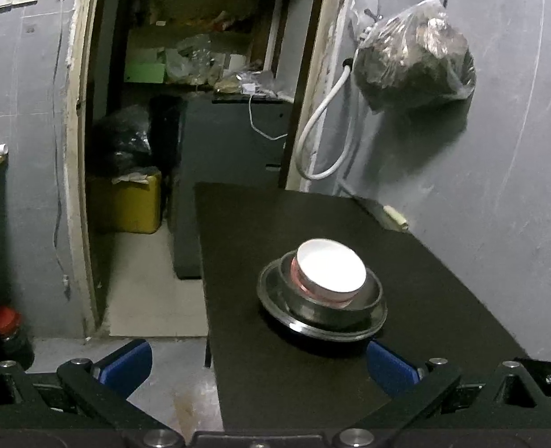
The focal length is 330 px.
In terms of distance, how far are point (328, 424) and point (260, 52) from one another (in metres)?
2.18

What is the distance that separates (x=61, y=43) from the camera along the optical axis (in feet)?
2.29

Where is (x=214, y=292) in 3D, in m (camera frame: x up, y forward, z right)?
(-0.087, 0.414, -0.078)

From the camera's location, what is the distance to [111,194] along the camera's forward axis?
1.75m

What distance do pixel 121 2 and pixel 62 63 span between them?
1354 millimetres

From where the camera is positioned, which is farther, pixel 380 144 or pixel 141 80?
pixel 141 80

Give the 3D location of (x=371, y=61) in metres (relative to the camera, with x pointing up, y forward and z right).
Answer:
(0.352, 0.637, 0.207)

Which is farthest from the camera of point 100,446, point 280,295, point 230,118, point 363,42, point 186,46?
point 186,46

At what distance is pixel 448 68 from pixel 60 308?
1.41 meters

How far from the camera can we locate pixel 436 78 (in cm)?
54.9

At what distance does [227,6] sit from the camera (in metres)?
1.84

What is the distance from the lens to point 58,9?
645mm

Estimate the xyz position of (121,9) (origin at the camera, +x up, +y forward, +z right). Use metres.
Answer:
(1.402, 1.634, -0.944)

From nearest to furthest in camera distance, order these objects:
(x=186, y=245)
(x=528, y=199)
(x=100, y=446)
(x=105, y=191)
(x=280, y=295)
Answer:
(x=100, y=446), (x=280, y=295), (x=528, y=199), (x=186, y=245), (x=105, y=191)

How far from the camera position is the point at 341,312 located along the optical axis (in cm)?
34.8

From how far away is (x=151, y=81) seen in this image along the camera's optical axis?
1.84m

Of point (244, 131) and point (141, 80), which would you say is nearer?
point (244, 131)

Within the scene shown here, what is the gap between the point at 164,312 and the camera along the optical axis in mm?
1390

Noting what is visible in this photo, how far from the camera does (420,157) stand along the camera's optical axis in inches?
28.64

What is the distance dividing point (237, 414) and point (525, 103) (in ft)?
2.11

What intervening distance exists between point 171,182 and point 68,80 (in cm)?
95.6

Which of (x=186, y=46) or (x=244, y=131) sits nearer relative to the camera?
(x=244, y=131)

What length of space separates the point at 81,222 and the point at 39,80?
19.30 inches
